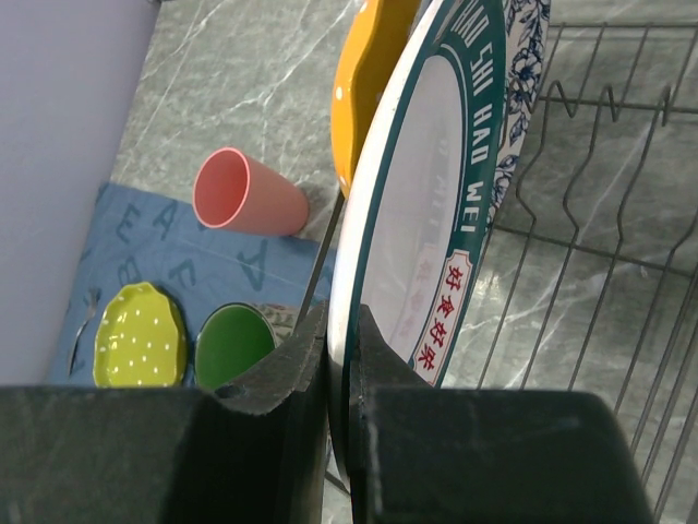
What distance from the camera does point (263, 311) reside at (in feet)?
1.171

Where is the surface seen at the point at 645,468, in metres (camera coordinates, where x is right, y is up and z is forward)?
(0.199, -0.144, 0.292)

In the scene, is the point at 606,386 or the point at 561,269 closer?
the point at 606,386

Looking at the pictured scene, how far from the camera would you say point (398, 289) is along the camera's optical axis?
19.2 cm

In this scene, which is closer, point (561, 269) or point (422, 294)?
point (422, 294)

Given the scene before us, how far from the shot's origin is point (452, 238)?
0.231m

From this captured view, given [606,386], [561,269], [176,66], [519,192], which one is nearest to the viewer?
[606,386]

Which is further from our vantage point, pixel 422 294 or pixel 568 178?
pixel 568 178

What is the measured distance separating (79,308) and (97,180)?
220 mm

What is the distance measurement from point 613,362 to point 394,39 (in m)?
0.269

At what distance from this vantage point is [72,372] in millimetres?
694

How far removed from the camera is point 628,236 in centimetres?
31.7

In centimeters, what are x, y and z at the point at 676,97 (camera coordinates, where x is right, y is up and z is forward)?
(23.6, 11.9, 31.3)

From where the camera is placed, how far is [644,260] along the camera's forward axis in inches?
12.20

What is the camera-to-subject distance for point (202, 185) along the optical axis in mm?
429

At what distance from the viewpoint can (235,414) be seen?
41 mm

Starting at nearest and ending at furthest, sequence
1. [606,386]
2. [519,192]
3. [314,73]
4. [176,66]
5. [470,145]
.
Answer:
[470,145] < [606,386] < [519,192] < [314,73] < [176,66]

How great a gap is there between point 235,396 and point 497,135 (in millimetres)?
197

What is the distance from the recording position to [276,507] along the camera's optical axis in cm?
6.0

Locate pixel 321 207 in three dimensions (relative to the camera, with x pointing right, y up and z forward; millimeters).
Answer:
(-40, 56, 472)

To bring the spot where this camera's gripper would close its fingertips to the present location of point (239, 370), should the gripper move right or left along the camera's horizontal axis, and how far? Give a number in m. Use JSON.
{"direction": "left", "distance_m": 0.108}

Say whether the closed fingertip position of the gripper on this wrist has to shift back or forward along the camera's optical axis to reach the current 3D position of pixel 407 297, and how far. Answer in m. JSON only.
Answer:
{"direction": "forward", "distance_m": 0.053}

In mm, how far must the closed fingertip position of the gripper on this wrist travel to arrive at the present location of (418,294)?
72

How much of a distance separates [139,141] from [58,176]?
0.144m

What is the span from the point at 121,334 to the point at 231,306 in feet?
1.150

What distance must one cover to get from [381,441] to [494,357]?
350 mm

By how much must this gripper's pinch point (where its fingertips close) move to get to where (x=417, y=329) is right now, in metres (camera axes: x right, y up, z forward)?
(0.036, -0.017, 0.068)
